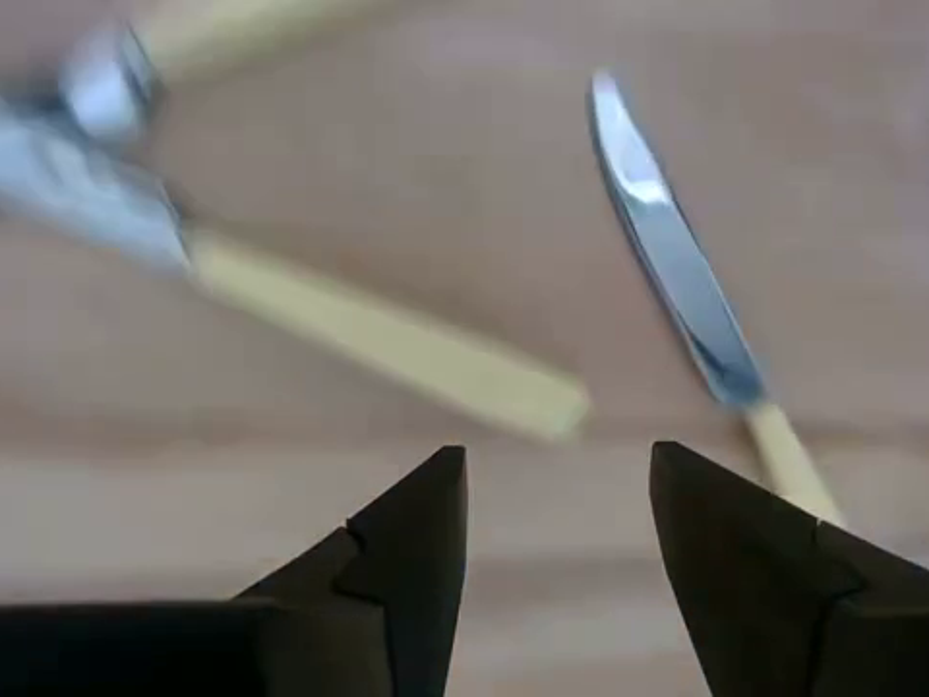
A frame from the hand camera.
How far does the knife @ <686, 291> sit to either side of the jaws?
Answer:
4.3 centimeters right
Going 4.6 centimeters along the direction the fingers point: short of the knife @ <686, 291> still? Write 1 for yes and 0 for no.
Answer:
1
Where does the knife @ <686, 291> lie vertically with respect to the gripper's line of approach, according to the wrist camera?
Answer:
1.2 centimeters up
